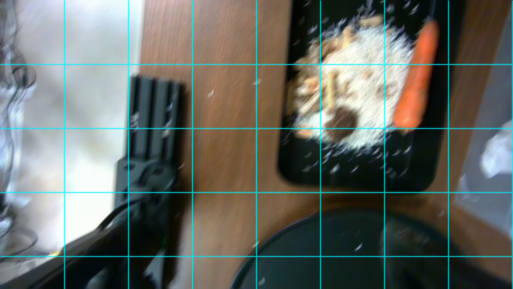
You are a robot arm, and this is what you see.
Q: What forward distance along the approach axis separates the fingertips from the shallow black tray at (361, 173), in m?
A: About 0.219 m.
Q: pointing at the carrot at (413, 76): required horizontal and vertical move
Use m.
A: 0.185 m right, 0.010 m up.
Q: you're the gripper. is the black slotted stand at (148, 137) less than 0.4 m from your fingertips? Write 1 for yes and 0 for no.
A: 1
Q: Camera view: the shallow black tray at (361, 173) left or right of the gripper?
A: Right.
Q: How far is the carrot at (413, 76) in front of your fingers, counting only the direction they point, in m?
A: About 0.241 m.
